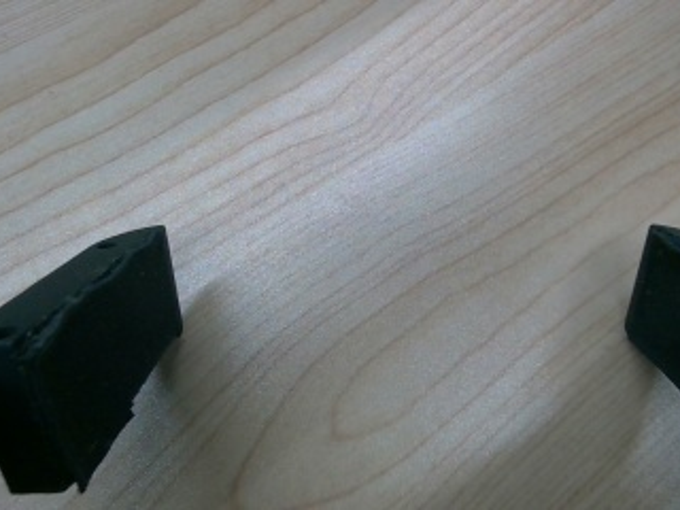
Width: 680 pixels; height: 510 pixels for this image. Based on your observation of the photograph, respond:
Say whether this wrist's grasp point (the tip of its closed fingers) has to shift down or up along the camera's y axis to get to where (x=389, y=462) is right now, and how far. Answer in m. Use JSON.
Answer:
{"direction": "down", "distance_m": 0.032}

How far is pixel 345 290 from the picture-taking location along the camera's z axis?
9.7 cm

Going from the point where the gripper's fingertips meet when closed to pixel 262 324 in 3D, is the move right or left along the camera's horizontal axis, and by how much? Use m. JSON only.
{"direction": "left", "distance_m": 0.034}

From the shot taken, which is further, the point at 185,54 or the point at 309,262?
the point at 185,54

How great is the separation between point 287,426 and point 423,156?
0.07m

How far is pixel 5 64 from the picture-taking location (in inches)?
4.89

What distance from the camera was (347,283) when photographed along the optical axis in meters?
0.10

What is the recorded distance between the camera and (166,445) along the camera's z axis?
87mm

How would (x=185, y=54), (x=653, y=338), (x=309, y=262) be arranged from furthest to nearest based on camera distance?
(x=185, y=54) > (x=309, y=262) > (x=653, y=338)

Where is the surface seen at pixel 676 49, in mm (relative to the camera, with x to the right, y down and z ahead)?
(91, -56, 118)

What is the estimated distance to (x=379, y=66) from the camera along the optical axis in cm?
11.9

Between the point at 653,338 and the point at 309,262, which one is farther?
the point at 309,262

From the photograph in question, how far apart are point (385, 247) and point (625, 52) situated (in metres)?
0.09

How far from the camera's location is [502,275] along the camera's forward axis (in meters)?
0.10

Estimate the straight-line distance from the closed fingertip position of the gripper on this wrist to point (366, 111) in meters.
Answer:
0.04

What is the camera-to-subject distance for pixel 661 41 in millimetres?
119

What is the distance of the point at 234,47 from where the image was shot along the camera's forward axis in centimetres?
12.4

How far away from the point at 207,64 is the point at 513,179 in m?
0.08

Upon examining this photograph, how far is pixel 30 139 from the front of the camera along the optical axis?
0.376 feet

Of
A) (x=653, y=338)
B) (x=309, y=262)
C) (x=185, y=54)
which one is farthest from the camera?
(x=185, y=54)

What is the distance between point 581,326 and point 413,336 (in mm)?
35

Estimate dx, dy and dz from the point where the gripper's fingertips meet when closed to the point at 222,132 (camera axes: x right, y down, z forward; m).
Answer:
(-0.046, -0.036, 0.001)

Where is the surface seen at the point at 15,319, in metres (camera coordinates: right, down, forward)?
(-0.039, 0.008, 0.058)

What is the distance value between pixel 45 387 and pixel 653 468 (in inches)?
3.87

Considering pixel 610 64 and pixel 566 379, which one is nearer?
pixel 566 379

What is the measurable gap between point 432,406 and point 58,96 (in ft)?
0.38

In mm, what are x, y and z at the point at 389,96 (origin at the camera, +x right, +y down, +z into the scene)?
(13, -40, 115)
